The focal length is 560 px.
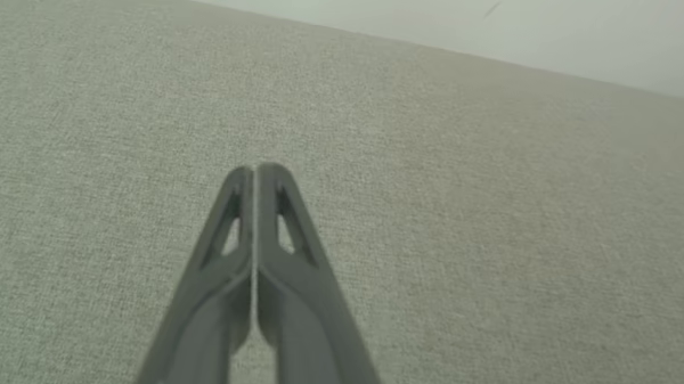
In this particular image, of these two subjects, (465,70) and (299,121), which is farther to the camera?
(465,70)

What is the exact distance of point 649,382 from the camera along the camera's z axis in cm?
25.5

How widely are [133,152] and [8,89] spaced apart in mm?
91

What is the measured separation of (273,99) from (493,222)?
0.466 ft

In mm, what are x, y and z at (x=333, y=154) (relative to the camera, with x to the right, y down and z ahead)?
(-5, -21, 307)

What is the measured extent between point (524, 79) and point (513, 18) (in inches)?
8.81

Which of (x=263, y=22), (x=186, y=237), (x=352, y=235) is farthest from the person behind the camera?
(x=263, y=22)

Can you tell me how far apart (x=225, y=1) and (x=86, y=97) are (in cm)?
36.3

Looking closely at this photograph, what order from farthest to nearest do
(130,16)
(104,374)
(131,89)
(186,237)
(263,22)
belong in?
(263,22)
(130,16)
(131,89)
(186,237)
(104,374)

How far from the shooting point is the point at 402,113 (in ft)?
1.184

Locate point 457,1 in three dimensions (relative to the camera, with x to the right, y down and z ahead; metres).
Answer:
(0.129, -0.216, 0.647)

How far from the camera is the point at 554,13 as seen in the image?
2.195ft

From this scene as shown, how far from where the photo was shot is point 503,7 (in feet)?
2.156

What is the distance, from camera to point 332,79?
0.375m

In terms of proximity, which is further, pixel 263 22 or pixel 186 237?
pixel 263 22

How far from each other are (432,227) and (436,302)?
46 millimetres

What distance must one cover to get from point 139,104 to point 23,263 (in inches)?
4.80

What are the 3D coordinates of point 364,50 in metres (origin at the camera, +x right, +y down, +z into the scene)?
(0.017, -0.112, 0.442)

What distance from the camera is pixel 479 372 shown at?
0.232 metres

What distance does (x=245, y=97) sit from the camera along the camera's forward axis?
329mm

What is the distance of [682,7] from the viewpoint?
2.231 feet

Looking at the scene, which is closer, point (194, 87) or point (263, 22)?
point (194, 87)

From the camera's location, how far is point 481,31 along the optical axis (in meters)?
0.672
